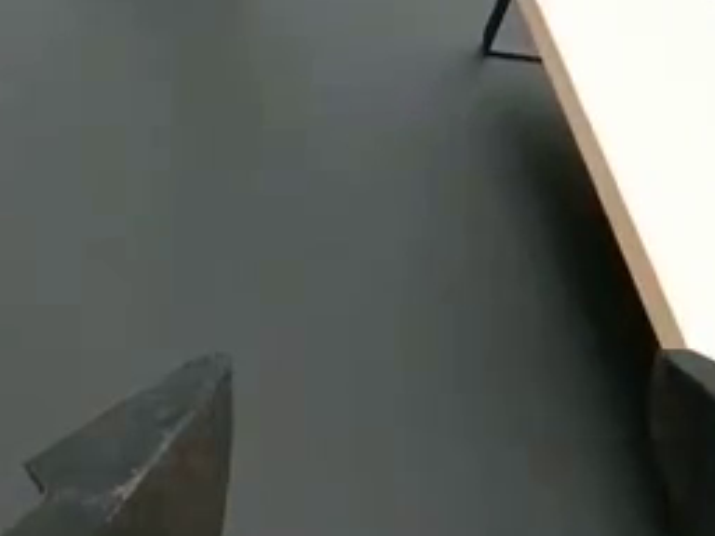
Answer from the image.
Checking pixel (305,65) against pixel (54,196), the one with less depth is pixel (54,196).
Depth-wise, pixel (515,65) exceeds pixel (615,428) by 12.0 cm.
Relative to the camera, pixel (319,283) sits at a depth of 31.5 cm.
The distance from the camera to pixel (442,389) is 29.9 cm.
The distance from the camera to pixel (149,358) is 28.0 cm.
